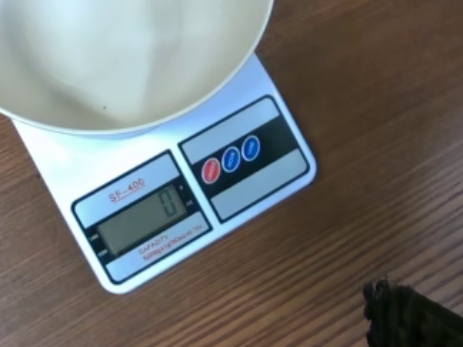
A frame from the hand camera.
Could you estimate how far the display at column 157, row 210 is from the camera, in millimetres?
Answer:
276 millimetres
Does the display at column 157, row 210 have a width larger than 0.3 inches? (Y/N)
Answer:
Y
